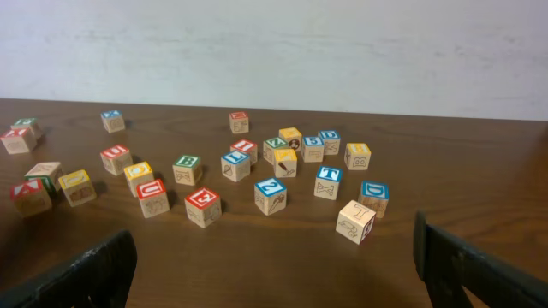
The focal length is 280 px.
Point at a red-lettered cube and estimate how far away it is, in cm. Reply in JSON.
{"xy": [202, 201], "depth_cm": 31.4}
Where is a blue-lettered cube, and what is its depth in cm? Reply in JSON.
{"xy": [271, 191], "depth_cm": 33.1}
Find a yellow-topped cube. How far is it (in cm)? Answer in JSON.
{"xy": [139, 175], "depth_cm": 35.2}
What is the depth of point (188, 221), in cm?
32.9
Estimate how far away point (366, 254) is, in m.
0.29
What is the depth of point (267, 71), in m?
0.58
